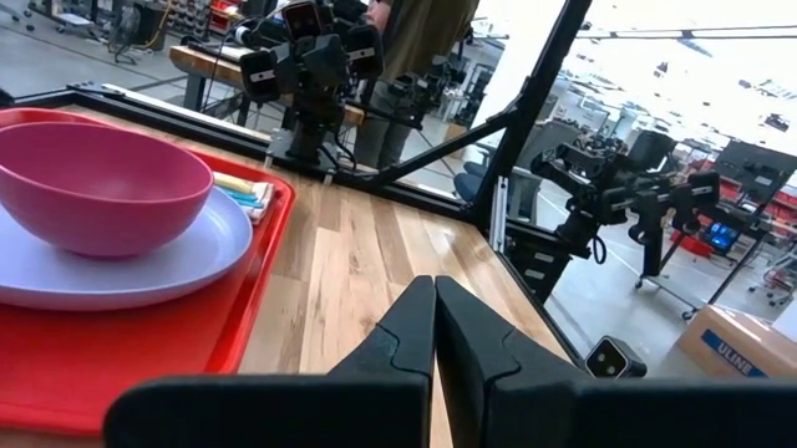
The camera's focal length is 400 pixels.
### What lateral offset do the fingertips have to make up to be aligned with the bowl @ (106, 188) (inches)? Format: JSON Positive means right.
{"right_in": -11.2}

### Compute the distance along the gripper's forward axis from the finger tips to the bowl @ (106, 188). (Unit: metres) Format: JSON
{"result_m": 0.262}

